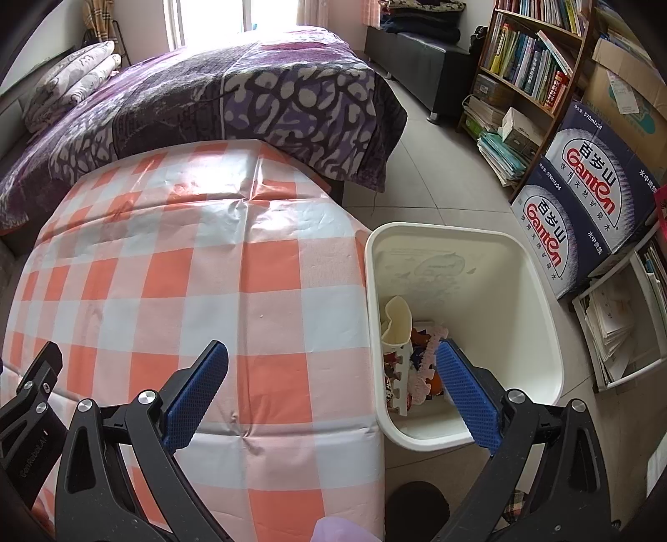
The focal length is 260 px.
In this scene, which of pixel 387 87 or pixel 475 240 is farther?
pixel 387 87

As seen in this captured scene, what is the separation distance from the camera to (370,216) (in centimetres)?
63.4

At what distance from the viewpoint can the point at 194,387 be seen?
0.076 m

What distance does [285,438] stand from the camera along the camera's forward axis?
0.519ft

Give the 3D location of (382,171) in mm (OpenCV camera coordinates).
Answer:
(95, -196, 466)

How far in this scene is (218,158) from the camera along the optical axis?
12.84 inches

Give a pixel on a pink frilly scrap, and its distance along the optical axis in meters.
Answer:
[425,359], 0.384 meters

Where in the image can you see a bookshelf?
(534, 54)

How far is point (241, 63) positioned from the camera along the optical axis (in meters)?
0.384

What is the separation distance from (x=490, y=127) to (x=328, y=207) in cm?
88.9

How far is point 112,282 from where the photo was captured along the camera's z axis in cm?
21.1

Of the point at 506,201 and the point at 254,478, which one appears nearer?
the point at 254,478

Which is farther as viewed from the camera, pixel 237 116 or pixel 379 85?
pixel 379 85

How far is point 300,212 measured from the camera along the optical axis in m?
0.277

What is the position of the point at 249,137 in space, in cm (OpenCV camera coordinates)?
(-14.7, -23.7, 39.0)

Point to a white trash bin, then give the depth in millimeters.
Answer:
(538, 300), 235 millimeters

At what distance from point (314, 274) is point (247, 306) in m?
0.066

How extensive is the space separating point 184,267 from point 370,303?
0.603 feet

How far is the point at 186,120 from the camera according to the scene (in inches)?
13.75

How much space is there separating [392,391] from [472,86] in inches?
45.40
